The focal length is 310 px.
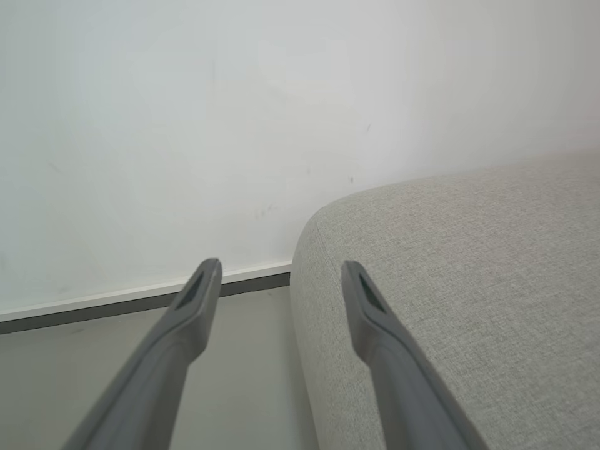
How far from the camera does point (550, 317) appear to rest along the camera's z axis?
7.37 inches

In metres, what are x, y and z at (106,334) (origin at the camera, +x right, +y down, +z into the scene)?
(-0.435, 0.245, 0.643)

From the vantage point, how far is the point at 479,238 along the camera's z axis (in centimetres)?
26.2

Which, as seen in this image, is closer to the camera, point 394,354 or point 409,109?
point 394,354

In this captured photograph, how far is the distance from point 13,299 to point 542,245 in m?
0.934

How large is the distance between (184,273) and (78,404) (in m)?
0.314

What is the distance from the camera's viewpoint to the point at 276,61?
513 millimetres

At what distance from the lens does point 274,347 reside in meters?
0.597

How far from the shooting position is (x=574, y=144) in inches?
26.94

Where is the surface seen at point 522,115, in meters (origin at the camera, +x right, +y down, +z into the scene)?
(0.446, -0.218, 0.634)

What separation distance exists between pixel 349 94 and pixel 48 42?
47.8 cm

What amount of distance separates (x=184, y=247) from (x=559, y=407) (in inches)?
24.87

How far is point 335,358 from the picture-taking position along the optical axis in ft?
0.787

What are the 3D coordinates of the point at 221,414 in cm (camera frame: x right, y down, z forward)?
(-13.3, 32.1, 48.4)

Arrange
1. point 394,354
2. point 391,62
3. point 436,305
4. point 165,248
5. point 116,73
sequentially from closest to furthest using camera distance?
point 394,354
point 436,305
point 116,73
point 391,62
point 165,248

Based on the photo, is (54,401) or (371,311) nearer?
(371,311)

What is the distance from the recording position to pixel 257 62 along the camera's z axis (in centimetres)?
50.9

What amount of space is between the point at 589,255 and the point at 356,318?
0.237m

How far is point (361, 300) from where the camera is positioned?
0.086 m

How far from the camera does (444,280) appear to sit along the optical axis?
0.766 feet

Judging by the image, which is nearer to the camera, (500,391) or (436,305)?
(500,391)

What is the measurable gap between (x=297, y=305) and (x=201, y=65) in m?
0.407

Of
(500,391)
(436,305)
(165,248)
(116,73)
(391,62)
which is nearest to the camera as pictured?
(500,391)
